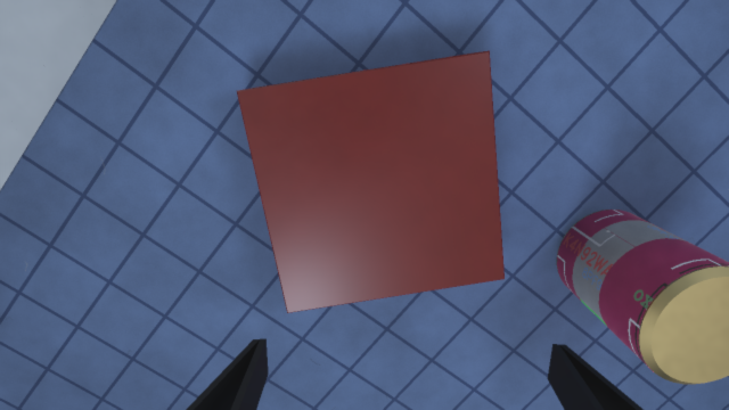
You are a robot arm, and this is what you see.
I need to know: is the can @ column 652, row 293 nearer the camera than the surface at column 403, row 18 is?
yes
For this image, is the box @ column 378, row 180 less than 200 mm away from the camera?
no
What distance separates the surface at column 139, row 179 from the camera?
It's 319 mm away.
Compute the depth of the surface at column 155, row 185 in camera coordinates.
It's roughly 320 mm from the lens.
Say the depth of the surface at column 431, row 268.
Roughly 312 mm from the viewpoint.
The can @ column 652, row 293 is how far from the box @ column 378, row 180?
168 mm
